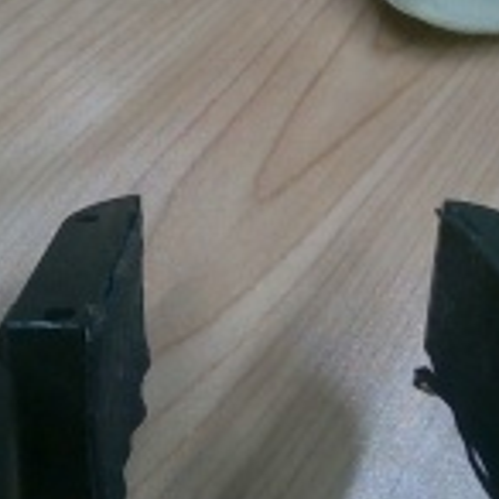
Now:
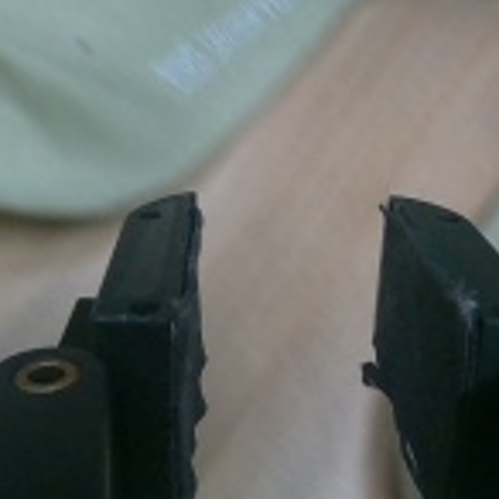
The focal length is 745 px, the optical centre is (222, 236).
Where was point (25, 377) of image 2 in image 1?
on the gripper
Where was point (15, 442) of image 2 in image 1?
on the gripper
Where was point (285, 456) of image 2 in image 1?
out of view
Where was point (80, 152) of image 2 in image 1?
out of view
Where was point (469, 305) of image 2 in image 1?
on the gripper
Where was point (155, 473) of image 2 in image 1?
on the gripper
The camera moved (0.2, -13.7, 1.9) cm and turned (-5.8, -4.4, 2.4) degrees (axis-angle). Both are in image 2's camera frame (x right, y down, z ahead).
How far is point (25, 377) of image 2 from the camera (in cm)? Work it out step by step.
Match in image 1: it moves with the camera, so can't triangulate
Estimated depth ≈ 7.4 cm
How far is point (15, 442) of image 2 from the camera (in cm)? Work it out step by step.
Match in image 1: it moves with the camera, so can't triangulate
Estimated depth ≈ 6.4 cm
